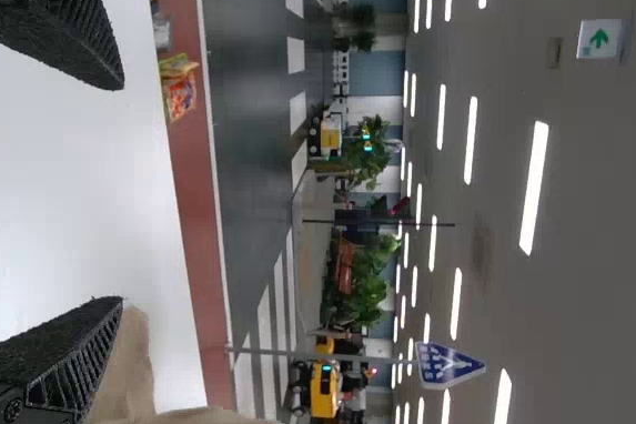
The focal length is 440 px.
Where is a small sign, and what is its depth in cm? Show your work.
Pixel: (443, 367)
Edge pixels: (419, 365), (485, 370)
Apparent size = √((485 − 419)² + (370 − 365)²) = 66 px
Actual size ≈ 47.1 cm
Distance from the camera = focal length × actual size / apparent size = 440 × 47.1 / 66 = 314.0 cm
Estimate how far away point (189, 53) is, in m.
2.748
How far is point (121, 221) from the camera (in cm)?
49.2
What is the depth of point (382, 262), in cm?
1296.5
